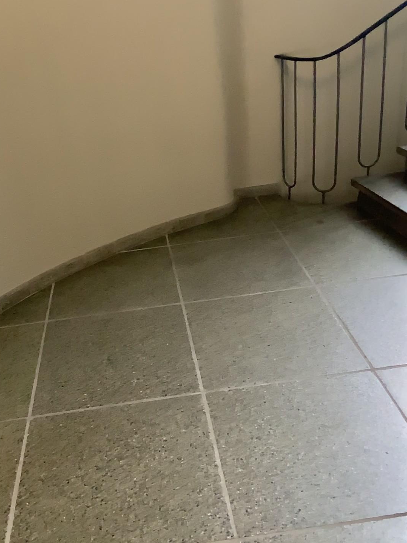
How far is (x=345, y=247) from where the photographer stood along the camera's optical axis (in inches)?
136

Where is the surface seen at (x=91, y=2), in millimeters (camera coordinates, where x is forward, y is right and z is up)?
(3064, -564, 1356)

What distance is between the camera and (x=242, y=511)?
1807 millimetres

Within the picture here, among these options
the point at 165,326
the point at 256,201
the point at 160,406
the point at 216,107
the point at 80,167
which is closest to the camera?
the point at 160,406

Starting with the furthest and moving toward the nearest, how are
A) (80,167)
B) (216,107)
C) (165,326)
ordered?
(216,107), (80,167), (165,326)

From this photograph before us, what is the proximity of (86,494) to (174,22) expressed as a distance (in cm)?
257

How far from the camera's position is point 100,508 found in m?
1.85

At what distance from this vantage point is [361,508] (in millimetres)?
1789

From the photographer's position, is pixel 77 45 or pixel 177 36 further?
pixel 177 36

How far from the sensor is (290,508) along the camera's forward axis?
1.81 meters

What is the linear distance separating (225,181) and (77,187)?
1.14 metres

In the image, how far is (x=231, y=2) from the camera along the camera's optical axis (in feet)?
12.2

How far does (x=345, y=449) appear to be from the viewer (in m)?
2.02

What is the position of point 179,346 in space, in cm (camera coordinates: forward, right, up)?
(264, -10, -33)

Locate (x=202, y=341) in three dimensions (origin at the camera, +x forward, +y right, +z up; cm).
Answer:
(267, 0, -31)

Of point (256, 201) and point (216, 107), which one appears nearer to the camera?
point (216, 107)

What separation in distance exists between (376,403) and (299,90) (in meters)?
2.48

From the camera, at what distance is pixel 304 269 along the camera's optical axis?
322 centimetres

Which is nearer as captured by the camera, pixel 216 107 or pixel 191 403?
pixel 191 403

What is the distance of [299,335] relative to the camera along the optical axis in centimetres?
266

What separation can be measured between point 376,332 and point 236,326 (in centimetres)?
61

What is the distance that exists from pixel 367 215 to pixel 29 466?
2.63 metres

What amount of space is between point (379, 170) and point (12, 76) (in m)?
2.57
